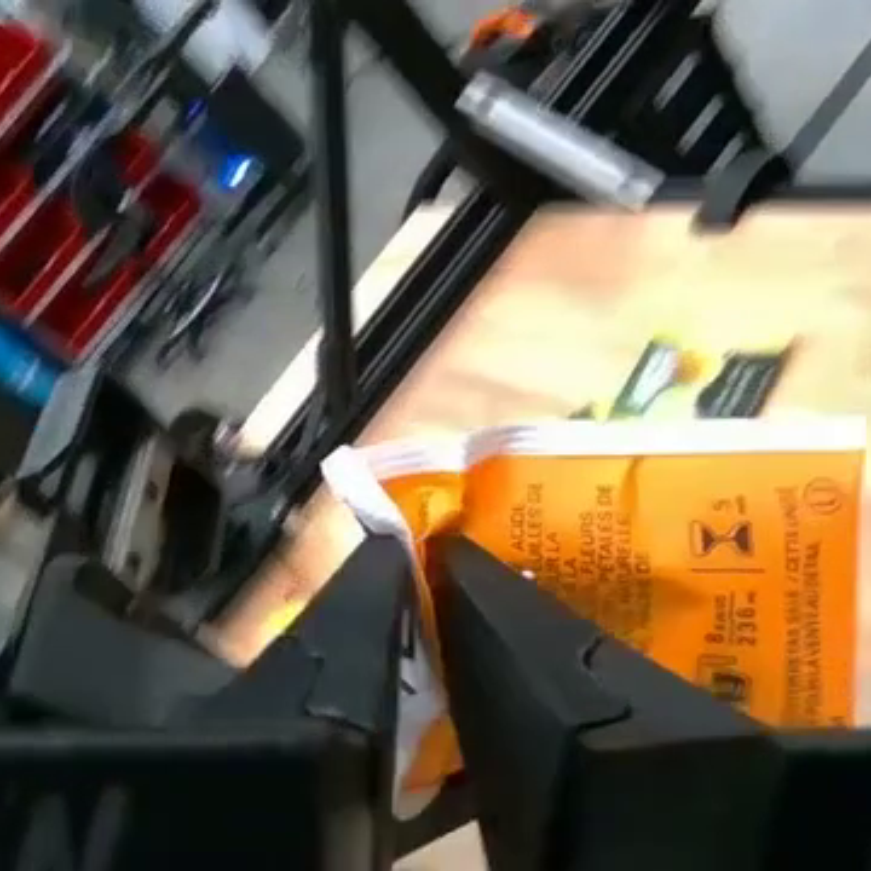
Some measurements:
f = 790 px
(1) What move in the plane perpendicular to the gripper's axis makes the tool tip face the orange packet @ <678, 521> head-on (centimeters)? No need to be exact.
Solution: 4 centimetres right; 1 centimetre up
